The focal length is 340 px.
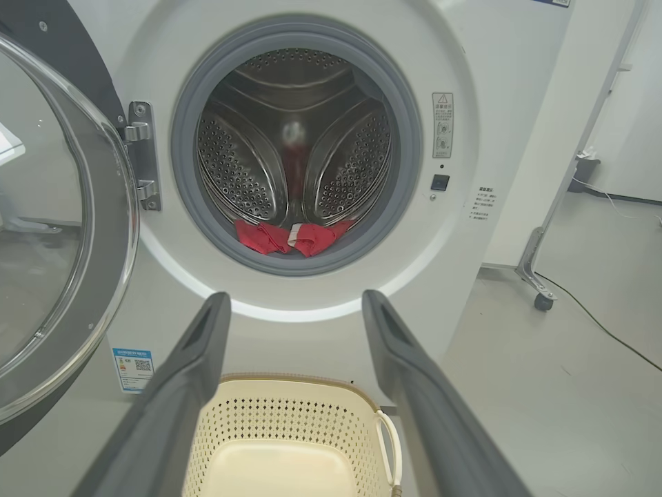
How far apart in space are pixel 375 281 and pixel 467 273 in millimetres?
131

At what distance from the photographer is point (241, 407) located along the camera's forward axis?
1.653ft

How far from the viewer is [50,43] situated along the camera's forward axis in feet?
0.763

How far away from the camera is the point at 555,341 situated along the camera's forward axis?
3.294 feet

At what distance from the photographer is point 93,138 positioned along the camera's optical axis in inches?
9.54

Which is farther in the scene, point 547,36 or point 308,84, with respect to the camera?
point 308,84

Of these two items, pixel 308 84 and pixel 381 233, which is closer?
pixel 381 233

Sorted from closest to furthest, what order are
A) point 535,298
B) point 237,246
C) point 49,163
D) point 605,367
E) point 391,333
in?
1. point 391,333
2. point 49,163
3. point 237,246
4. point 605,367
5. point 535,298

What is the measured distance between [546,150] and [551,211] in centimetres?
21.0

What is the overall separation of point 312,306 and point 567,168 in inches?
38.24

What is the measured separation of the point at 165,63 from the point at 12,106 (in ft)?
0.661

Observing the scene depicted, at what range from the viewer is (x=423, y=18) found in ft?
1.193

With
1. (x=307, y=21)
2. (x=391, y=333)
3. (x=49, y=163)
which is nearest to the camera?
(x=391, y=333)

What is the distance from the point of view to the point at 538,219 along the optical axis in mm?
1162

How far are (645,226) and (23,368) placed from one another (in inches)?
118.33

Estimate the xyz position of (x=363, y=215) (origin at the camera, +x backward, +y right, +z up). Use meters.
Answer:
(-0.519, 0.046, 0.047)

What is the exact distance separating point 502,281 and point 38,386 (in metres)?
1.330

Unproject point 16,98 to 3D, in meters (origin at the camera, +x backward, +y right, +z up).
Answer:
(-0.193, -0.210, 0.101)

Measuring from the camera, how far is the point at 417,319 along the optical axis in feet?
1.776

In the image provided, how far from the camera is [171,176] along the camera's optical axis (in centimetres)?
41.4

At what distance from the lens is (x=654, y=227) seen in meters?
2.257

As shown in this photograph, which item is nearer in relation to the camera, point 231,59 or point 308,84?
point 231,59

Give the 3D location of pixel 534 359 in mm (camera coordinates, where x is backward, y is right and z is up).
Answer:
(-913, 510, -283)
